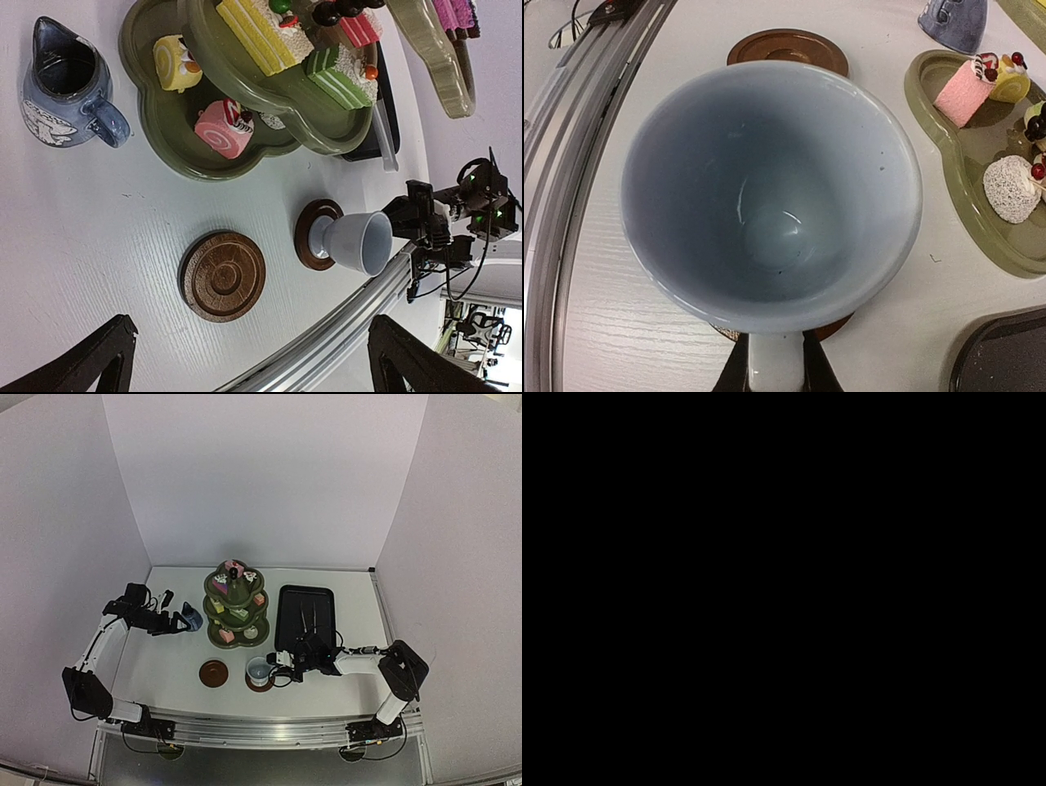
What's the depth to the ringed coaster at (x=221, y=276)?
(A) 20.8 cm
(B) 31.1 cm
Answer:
(B)
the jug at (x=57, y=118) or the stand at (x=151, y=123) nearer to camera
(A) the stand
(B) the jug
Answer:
(B)
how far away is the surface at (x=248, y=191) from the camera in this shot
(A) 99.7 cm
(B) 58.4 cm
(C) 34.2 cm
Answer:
(C)
